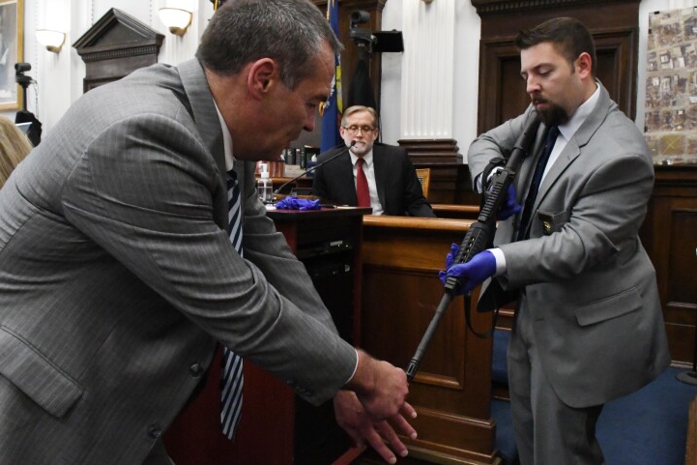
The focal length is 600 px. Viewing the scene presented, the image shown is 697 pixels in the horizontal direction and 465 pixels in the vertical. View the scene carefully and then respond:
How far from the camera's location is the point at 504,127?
211cm

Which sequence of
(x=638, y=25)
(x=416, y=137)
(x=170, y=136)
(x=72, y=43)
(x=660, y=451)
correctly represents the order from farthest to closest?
(x=72, y=43) > (x=416, y=137) > (x=638, y=25) > (x=660, y=451) > (x=170, y=136)

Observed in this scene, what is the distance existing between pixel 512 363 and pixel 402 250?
2.42 feet

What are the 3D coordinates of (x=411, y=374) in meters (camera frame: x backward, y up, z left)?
(-1.20, -0.28, -0.13)

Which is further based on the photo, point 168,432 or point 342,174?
point 342,174

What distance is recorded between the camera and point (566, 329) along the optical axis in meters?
1.61

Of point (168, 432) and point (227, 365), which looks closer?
point (227, 365)

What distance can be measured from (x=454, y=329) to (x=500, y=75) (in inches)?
130

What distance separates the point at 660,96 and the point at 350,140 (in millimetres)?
2356

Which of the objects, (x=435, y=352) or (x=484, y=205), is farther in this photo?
(x=435, y=352)

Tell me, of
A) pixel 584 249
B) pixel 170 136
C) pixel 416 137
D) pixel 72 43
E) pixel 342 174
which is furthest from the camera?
pixel 72 43

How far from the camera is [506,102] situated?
16.7ft

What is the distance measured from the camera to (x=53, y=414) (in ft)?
3.22

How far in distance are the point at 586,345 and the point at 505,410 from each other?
153 centimetres

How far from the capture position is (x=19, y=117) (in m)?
7.25

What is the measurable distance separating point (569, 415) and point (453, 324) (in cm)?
79

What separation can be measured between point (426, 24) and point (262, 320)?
4.78 meters

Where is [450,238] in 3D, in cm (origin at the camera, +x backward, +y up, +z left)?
(-231, -2, -39)

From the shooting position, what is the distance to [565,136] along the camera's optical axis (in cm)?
171

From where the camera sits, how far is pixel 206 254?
3.05 feet

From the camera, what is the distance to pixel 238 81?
3.41 feet

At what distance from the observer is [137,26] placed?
7000 millimetres

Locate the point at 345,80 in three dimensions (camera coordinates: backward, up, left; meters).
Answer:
(-5.86, 1.49, 0.03)
